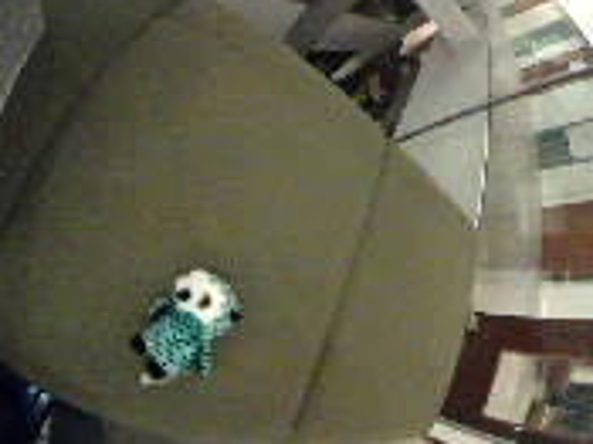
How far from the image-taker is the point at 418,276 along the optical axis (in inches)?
23.57

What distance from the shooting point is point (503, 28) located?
113.97 inches

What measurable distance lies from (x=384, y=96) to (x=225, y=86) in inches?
206.30

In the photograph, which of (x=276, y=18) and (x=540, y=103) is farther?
(x=276, y=18)

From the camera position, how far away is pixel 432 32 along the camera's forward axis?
4.221 m

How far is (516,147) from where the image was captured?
2.060 m

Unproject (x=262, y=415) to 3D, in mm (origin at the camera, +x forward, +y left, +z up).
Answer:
(381, 69, -339)

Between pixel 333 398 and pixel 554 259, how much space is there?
266.8 centimetres

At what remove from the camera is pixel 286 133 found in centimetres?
45.7

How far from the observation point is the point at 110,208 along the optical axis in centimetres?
31.3

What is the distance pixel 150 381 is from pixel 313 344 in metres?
0.281

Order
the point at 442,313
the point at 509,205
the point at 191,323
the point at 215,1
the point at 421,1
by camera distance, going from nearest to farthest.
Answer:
1. the point at 191,323
2. the point at 215,1
3. the point at 442,313
4. the point at 509,205
5. the point at 421,1

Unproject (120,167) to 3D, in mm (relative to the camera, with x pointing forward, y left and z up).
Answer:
(324, 255, 76)

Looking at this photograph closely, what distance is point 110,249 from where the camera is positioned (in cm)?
30.8

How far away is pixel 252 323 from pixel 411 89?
5.018 metres

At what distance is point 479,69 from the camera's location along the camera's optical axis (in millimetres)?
2934

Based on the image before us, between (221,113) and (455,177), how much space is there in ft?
8.812

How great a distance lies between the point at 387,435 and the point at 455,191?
2.423m

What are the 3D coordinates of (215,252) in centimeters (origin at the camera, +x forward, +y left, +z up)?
(37.9, 12.4, -4.6)

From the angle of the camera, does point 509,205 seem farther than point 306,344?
Yes

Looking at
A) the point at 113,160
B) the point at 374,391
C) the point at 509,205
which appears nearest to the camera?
the point at 113,160

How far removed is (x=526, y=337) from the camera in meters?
1.143

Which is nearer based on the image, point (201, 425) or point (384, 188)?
point (201, 425)
